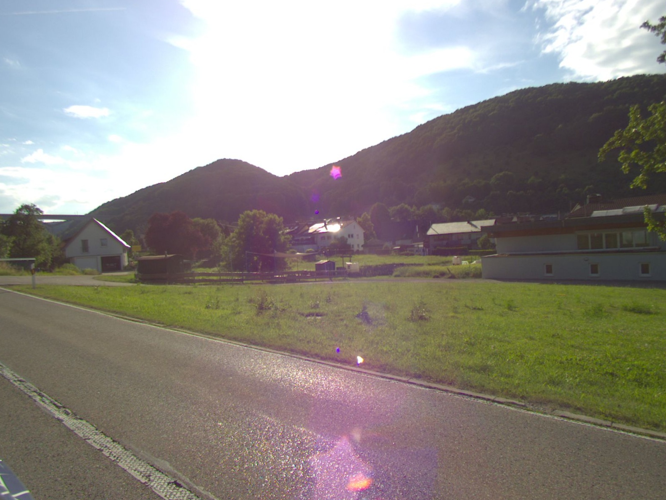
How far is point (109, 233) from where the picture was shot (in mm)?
67585

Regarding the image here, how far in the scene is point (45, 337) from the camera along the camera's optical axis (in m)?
7.22

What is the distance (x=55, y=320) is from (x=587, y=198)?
6296 centimetres

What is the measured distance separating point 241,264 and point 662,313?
5064 cm

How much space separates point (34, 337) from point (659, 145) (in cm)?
1253

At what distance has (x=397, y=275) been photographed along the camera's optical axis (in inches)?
1772

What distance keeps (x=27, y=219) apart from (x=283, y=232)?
33.4 metres

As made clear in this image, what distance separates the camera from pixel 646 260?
99.7 ft

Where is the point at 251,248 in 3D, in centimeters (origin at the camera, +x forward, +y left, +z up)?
(5749, 1126, 25)

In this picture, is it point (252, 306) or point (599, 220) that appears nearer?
point (252, 306)

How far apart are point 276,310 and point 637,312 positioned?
12.2m

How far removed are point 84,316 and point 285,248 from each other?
48.9m

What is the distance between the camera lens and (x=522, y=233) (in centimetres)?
3862

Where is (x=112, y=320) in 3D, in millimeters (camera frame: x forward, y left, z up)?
(9227, 4924, -1543)

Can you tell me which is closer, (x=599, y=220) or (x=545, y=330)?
(x=545, y=330)

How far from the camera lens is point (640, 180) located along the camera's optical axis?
854 cm

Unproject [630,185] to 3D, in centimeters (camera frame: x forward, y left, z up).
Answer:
(894, -619, 131)

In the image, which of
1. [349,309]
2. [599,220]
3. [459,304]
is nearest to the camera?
[349,309]

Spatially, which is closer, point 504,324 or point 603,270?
point 504,324

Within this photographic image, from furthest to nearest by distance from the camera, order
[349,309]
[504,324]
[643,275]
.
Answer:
1. [643,275]
2. [349,309]
3. [504,324]

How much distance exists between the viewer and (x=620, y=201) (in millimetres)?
53402

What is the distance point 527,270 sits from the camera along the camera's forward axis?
1408 inches

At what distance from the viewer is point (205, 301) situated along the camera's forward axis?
1739cm
